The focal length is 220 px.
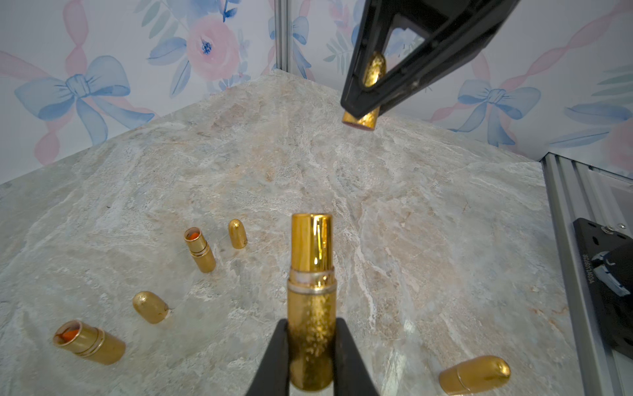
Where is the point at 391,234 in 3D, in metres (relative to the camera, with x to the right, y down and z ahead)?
(0.113, 0.045, 0.314)

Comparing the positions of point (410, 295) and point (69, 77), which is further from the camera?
point (69, 77)

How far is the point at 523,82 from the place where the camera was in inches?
17.64

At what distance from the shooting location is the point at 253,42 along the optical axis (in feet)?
1.96

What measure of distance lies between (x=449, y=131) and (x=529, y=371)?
0.43 m

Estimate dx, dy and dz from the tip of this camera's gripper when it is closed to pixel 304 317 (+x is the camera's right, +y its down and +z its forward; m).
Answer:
(-0.003, -0.014, -0.021)

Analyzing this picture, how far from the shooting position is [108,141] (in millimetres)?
391

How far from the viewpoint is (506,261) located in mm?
299

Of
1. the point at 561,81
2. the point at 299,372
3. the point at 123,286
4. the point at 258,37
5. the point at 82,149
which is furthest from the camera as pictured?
the point at 258,37

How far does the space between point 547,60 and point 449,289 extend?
0.47 meters

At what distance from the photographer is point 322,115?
1.688 feet

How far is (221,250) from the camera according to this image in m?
0.28

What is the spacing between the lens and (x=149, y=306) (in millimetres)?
204

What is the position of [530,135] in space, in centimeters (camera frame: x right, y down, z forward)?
(47.9, -13.4, 48.5)

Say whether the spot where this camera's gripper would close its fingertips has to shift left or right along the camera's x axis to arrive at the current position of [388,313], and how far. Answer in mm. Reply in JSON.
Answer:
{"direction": "right", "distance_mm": 83}

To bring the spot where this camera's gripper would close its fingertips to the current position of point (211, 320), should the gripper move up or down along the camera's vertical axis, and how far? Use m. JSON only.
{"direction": "down", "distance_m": 0.063}

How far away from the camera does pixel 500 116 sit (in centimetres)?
49.6

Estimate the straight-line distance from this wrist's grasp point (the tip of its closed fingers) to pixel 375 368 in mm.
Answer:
162

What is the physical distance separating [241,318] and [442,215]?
1.021ft

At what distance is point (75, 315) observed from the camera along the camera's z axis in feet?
0.71

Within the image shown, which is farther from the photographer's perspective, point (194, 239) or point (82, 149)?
point (82, 149)

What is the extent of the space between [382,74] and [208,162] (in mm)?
327

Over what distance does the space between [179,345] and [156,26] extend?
1.634 feet

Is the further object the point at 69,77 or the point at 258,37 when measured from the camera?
the point at 258,37

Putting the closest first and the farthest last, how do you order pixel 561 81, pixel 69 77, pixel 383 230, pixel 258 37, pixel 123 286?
pixel 123 286 < pixel 383 230 < pixel 69 77 < pixel 561 81 < pixel 258 37

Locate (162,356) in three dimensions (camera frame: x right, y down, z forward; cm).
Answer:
(-13.6, 13.3, 20.1)

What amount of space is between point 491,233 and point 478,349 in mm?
170
